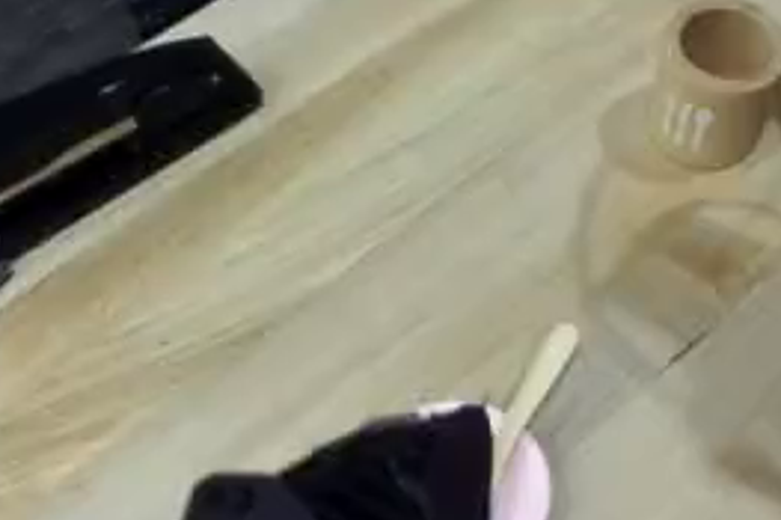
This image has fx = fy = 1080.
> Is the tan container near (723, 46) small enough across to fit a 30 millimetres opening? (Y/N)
N.
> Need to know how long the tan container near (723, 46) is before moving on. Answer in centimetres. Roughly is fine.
8 centimetres or so.
